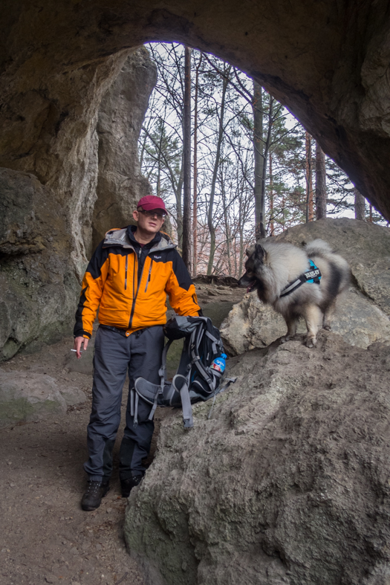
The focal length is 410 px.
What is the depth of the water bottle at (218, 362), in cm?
318.2
